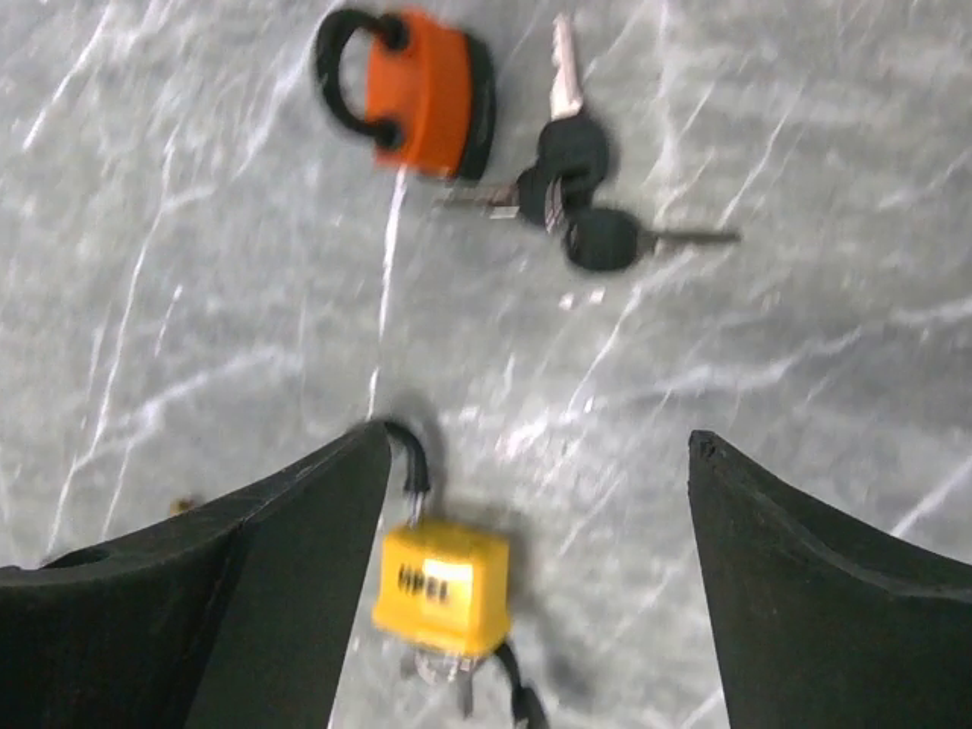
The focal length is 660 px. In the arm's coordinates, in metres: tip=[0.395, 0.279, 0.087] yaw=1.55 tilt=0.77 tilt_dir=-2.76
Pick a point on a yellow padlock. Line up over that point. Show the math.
Yellow padlock: at (439, 585)
Where the gripper would land: (624, 381)
Error right in the picture ≈ -0.057 m
Error up in the picture ≈ -0.071 m
Picture right, in the arm's axes = (cos(yaw), sin(yaw)) = (cos(1.55), sin(1.55)) = (0.021, 1.000)
Picture up, in the arm's axes = (-sin(yaw), cos(yaw)) = (-1.000, 0.021)
Move = error right * picture right + error up * picture up = -0.057 * (0.021, 1.000) + (-0.071) * (-1.000, 0.021) = (0.070, -0.058) m
Goal = tip + move = (0.395, 0.279) + (0.070, -0.058) = (0.465, 0.221) m
Distance to move = sqrt(0.070^2 + (-0.058)^2) = 0.091 m
Lined up before the move (within 0.02 m)? 0.091 >= 0.02, so no
